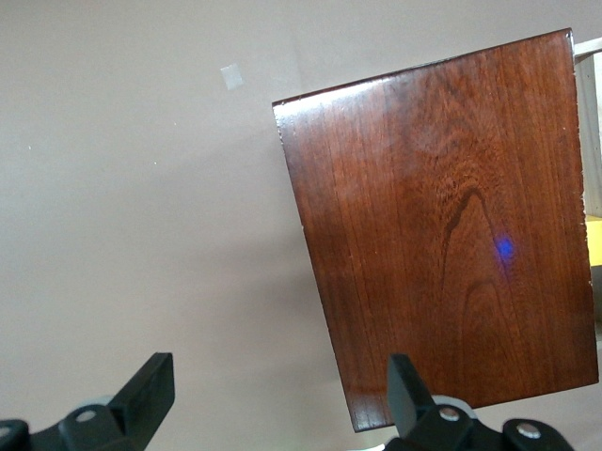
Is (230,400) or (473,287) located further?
(230,400)

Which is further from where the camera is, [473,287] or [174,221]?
[174,221]

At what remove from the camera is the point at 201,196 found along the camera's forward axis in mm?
541

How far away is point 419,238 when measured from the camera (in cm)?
33.7

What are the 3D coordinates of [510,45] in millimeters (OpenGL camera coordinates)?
(173, 155, -303)

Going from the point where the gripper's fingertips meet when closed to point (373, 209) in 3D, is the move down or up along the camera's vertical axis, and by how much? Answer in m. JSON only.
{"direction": "up", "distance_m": 0.080}

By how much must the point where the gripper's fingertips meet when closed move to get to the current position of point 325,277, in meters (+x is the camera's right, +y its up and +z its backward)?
(0.031, 0.017, -0.182)

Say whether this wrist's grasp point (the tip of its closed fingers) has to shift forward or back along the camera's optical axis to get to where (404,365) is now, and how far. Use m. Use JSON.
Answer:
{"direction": "back", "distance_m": 0.029}

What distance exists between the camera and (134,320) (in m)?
0.584

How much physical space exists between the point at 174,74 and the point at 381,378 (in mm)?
470

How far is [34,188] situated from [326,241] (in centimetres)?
47.5

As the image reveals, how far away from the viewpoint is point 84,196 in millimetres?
542

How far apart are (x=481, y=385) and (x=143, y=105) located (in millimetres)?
549

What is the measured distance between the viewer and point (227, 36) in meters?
0.495

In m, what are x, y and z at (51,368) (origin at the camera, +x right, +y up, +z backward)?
(-0.422, -0.233, -0.603)

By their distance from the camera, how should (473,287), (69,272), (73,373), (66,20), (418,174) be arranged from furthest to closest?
(73,373) > (69,272) > (66,20) > (473,287) > (418,174)

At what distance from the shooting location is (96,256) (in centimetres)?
56.2

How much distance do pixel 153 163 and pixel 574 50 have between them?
0.504 m

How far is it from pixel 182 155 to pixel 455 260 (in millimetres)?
395

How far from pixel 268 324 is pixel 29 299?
0.384 meters

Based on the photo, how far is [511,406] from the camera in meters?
0.615

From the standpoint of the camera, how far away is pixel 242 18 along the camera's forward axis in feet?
1.607

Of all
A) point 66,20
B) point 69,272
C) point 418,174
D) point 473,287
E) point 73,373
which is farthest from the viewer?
point 73,373

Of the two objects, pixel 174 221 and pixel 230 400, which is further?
pixel 230 400

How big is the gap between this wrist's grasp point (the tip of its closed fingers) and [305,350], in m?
0.448

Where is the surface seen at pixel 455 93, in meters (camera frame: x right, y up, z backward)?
(0.130, 0.117, -0.311)

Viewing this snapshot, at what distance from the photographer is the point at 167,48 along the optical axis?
49.8cm
